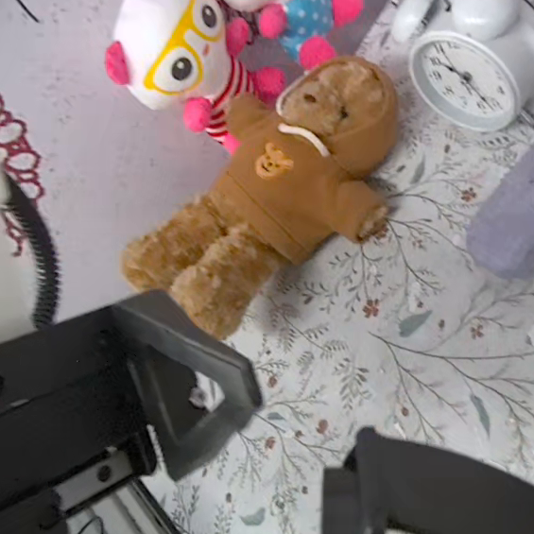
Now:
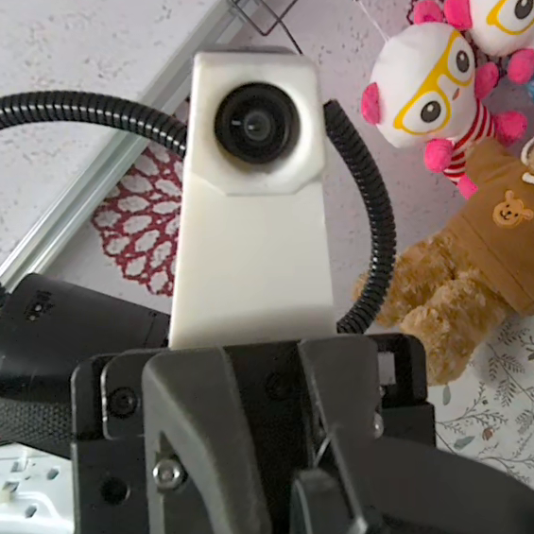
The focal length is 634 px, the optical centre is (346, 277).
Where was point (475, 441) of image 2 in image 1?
[262, 390]
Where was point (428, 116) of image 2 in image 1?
[179, 74]
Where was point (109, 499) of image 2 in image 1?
moved
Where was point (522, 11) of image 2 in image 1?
out of view
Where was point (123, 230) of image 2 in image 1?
out of view
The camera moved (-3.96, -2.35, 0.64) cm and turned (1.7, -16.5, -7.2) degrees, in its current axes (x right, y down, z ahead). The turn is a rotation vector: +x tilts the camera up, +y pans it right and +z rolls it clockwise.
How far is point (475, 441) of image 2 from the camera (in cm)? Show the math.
Match in image 1: (262, 390)
Lens distortion: small, but non-square pixels can throw off triangulation
Depth ≈ 57.8 cm
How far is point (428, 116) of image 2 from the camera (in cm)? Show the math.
Match in image 1: (179, 74)
Lens distortion: small, but non-square pixels can throw off triangulation
Depth ≈ 63.5 cm
